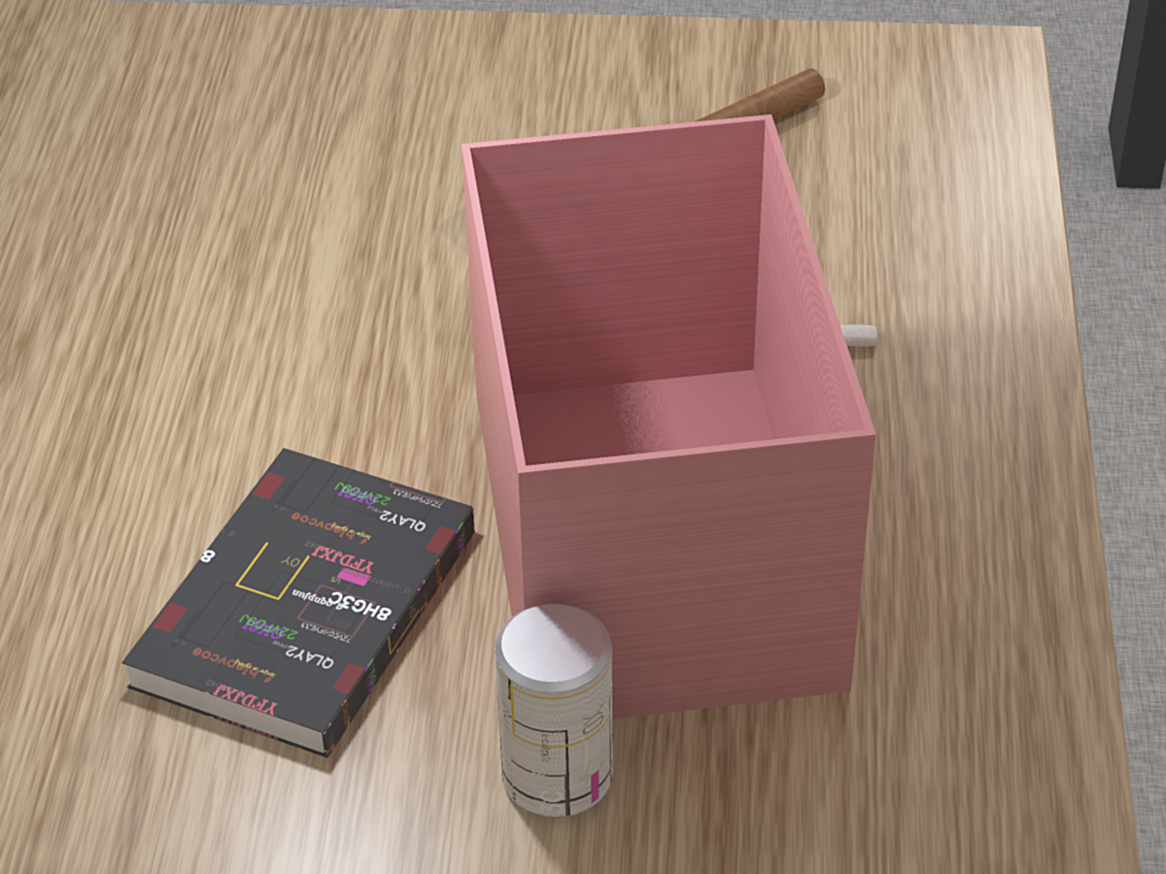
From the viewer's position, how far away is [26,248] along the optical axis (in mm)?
1837

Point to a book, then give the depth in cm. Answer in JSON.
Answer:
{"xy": [301, 601], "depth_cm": 154.3}

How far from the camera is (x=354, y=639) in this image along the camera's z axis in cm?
152.0

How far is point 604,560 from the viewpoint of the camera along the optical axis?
1404mm

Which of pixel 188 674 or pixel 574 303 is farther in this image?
pixel 574 303

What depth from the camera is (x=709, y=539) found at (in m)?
1.404

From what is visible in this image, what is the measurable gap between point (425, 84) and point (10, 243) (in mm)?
360

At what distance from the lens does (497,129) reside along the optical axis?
1.935 metres

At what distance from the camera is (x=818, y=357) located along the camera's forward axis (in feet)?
4.859

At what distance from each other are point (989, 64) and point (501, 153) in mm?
584

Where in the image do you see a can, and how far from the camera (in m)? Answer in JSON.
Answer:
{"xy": [555, 709], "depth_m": 1.376}

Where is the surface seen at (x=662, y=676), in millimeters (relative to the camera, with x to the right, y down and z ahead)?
(48, 144, 1481)

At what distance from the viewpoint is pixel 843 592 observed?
1452 millimetres

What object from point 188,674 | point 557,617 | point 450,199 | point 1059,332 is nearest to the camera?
point 557,617

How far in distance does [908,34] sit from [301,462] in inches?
27.24

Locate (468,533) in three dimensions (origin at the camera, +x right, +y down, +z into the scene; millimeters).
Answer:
(-75, 63, 1608)

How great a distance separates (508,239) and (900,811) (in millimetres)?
453

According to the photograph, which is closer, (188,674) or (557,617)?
(557,617)

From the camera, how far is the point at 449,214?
6.100 ft
